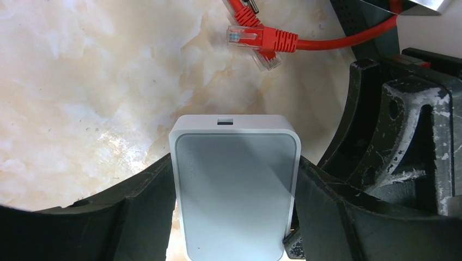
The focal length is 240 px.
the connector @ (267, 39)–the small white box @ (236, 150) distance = 7.0 cm
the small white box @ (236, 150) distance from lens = 12.4 cm
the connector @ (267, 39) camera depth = 14.0 cm
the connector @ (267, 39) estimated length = 4.2 cm
